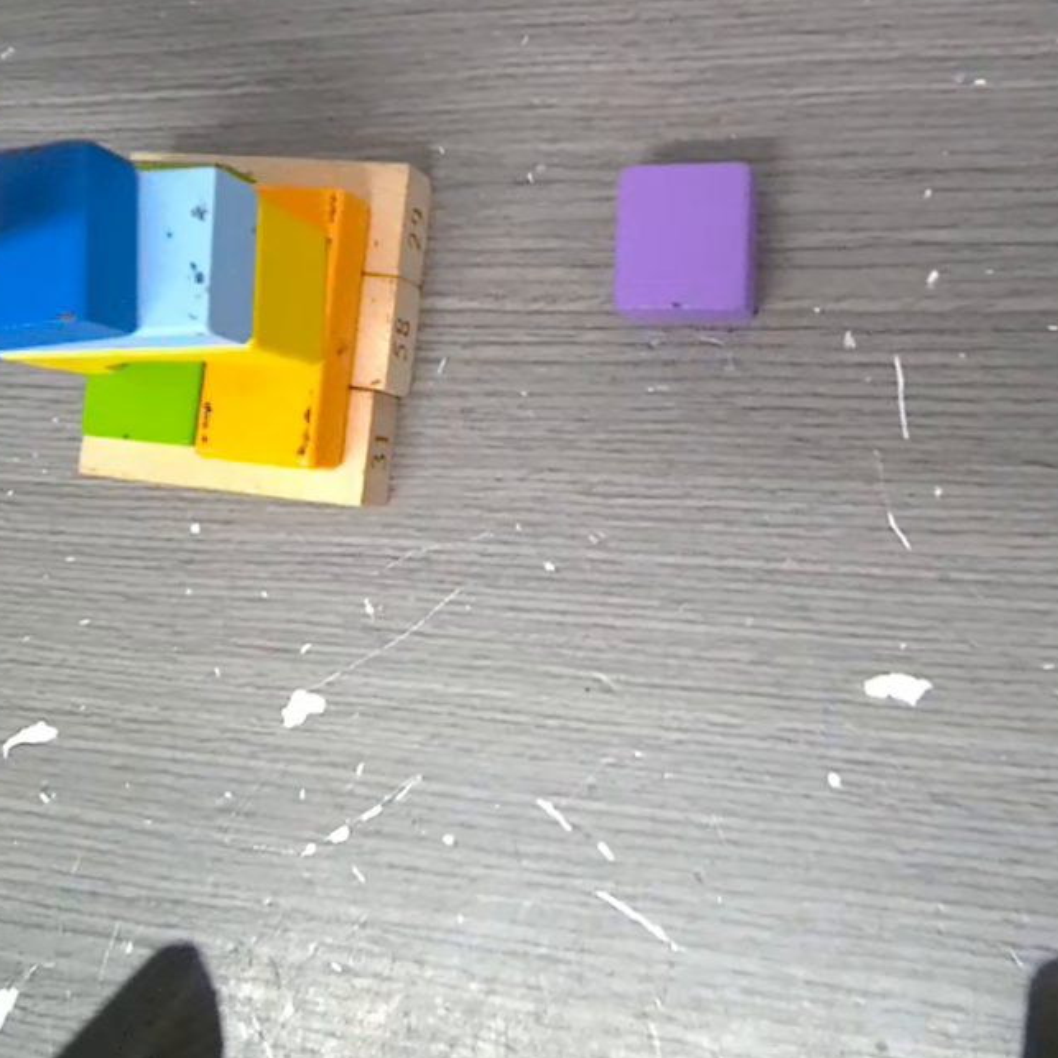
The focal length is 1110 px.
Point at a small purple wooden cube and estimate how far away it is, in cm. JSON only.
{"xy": [682, 257], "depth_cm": 23.7}
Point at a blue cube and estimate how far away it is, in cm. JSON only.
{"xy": [56, 292], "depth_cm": 18.7}
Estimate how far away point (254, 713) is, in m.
0.264
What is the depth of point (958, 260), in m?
0.238
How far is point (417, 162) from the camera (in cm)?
27.0
